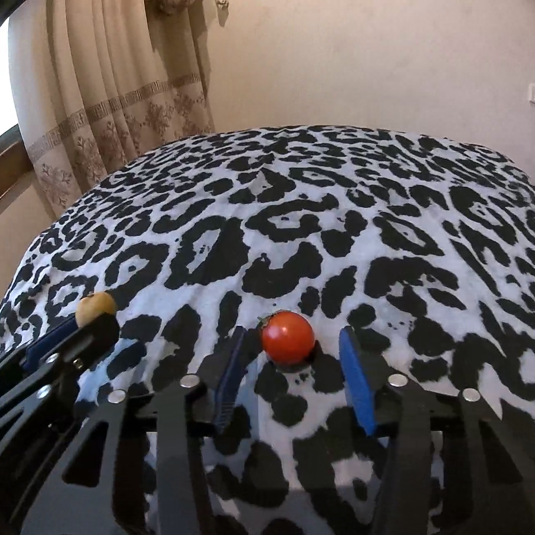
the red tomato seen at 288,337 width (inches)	1.0
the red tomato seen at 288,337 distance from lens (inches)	4.7
